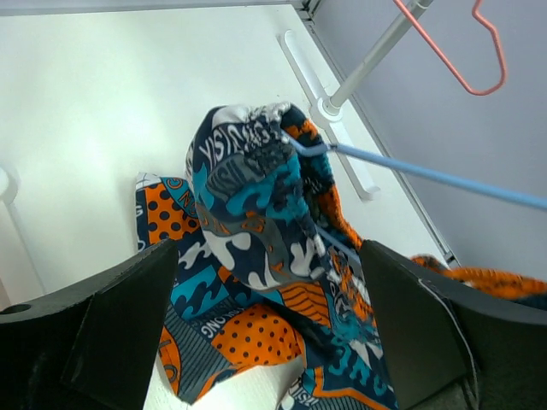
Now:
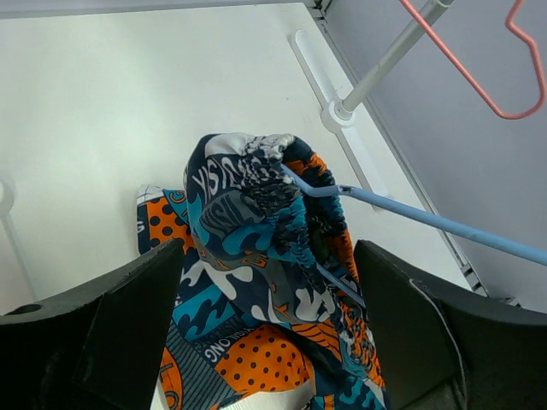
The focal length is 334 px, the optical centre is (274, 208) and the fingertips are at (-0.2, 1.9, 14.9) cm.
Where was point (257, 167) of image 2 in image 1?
[259, 131]
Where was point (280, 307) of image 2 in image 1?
[276, 265]
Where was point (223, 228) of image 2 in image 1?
[226, 192]
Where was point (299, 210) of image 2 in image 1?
[295, 166]
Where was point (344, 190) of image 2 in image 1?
[331, 147]
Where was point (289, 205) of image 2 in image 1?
[286, 162]
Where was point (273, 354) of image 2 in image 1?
[266, 330]
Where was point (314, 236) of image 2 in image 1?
[307, 196]
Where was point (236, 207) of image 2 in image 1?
[239, 169]
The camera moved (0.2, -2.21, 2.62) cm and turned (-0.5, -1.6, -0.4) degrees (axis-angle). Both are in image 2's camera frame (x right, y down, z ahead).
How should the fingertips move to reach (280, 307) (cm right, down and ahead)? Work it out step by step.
Match in image 1: (276, 265)
Lens distortion: small
Without the rotation = (276, 265) rotated by (0.5, 1.6, 0.4) degrees = (285, 262)
Parallax in y = 262 − 307 = -45 px
Pixels from centre = 262 − 208 = 54 px
Depth = (focal length × move down − pixels from centre × move ahead) ÷ parallax = (334 × (-2.21) − 54 × 2.62) ÷ (-45) = (-738.14 − 141.48) ÷ (-45) = -879.62 ÷ (-45) = 19.5 cm
Right of the camera = (x − centre x) × depth ÷ focal length = (280 − 274) × 19.5 ÷ 334 = 0.4 cm
Down from the camera = (y − centre y) × depth ÷ focal length = (307 − 208) × 19.5 ÷ 334 = 5.8 cm
Offset = (right, down, depth) − fingertips = (0.4, 5.8, 19.5) − (-0.2, 1.9, 14.9) = (0.6, 3.9, 4.6) cm
Between the fingers? no
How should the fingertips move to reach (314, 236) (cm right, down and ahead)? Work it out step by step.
Match in image 1: (307, 196)
Lens distortion: small
Without the rotation = (307, 196) rotated by (0.5, 1.6, 0.4) degrees = (317, 193)
Parallax in y = 193 − 236 = -43 px
Pixels from centre = 193 − 208 = -15 px
Depth = (focal length × move down − pixels from centre × move ahead) ÷ parallax = (334 × (-2.21) − (-15) × 2.62) ÷ (-43) = (-738.14 − (-39.3)) ÷ (-43) = -698.84 ÷ (-43) = 16.3 cm
Right of the camera = (x − centre x) × depth ÷ focal length = (314 − 274) × 16.3 ÷ 334 = 2.0 cm
Down from the camera = (y − centre y) × depth ÷ focal length = (236 − 208) × 16.3 ÷ 334 = 1.4 cm
Offset = (right, down, depth) − fingertips = (2.0, 1.4, 16.3) − (-0.2, 1.9, 14.9) = (2.2, -0.5, 1.4) cm
Between the fingers? maybe
